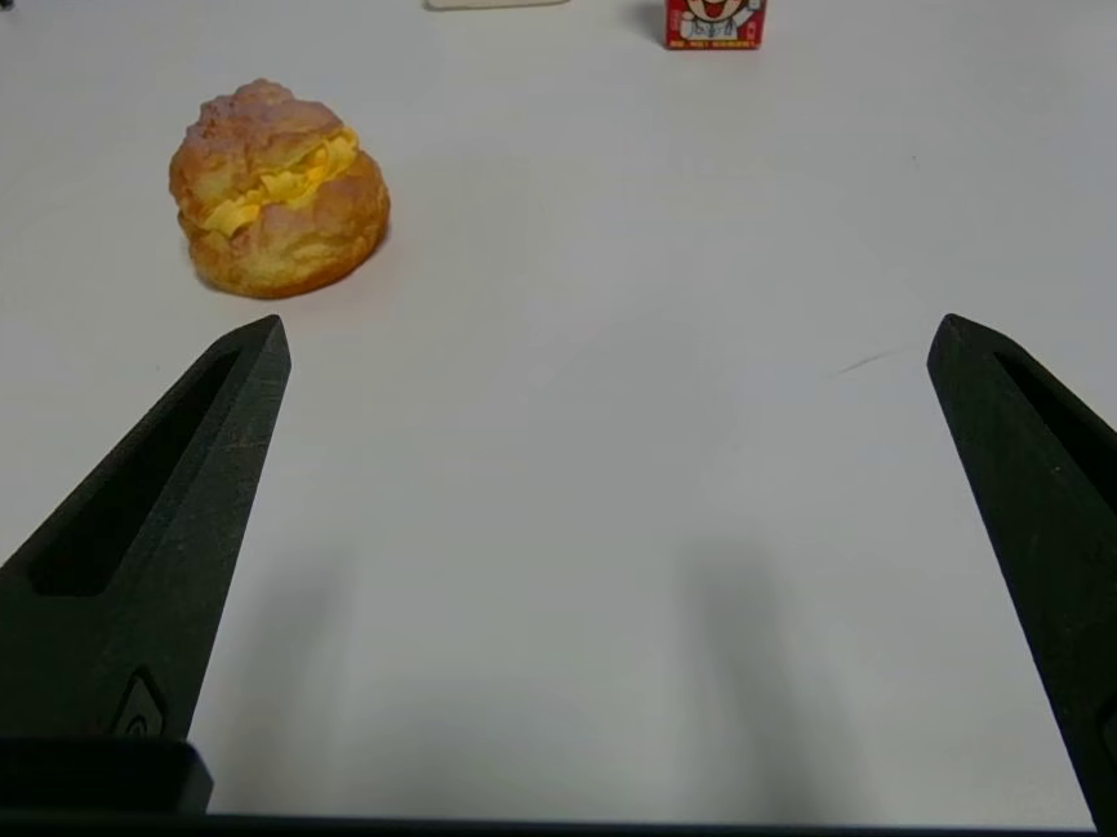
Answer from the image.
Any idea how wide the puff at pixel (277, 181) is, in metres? My estimate is 0.068 metres.
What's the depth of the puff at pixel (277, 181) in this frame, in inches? I'd estimate 11.1 inches.
